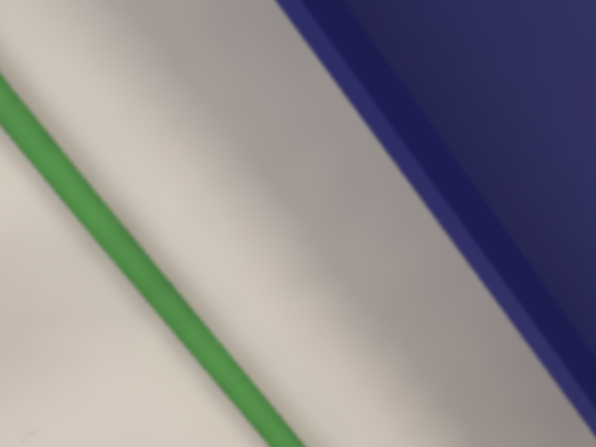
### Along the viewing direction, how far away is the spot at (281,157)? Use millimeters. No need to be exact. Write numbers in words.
One hundred eighty-four millimetres.

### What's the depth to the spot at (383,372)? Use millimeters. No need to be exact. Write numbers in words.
Two hundred five millimetres.

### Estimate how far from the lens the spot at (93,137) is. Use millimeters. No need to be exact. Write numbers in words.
One hundred eighty-one millimetres.

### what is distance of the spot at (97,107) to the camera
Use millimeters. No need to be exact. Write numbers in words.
One hundred seventy-nine millimetres.

